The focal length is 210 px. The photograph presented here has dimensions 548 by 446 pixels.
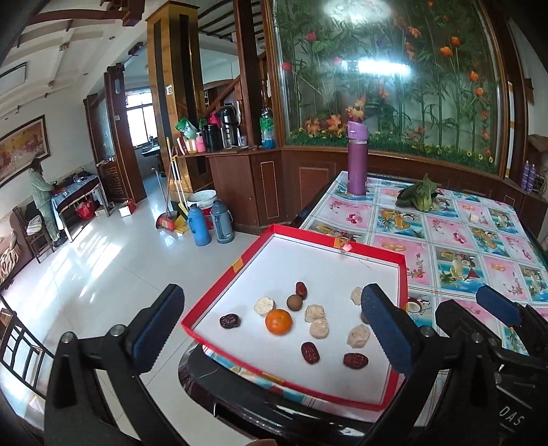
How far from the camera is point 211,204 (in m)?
1.748

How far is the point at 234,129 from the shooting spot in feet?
5.570

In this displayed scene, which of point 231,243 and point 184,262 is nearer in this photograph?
point 184,262

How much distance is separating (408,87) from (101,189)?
4.039m

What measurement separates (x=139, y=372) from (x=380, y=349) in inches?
10.07

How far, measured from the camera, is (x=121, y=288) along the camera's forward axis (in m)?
1.330

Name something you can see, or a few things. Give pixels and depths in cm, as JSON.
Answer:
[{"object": "purple flask", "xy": [357, 158], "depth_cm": 56.0}, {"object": "red-rimmed white tray", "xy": [402, 274], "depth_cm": 28.8}, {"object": "leafy green vegetable", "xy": [418, 196], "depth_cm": 47.6}]

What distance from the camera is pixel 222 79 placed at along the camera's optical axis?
4.369 m

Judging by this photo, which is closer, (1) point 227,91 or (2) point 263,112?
(2) point 263,112

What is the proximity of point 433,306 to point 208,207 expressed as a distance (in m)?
1.734

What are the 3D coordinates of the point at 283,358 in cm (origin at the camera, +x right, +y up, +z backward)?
(1.4, -15.3, -21.1)

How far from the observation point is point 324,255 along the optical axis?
36.9cm

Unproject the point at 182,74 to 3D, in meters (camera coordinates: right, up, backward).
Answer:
(-0.875, 1.485, -1.531)

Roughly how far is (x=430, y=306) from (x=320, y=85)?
1476 millimetres

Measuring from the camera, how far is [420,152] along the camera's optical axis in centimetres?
110.7

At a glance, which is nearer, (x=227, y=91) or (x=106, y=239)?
(x=227, y=91)

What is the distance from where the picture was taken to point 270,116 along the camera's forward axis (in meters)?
1.416

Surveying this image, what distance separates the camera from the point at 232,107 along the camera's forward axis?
1.634 metres
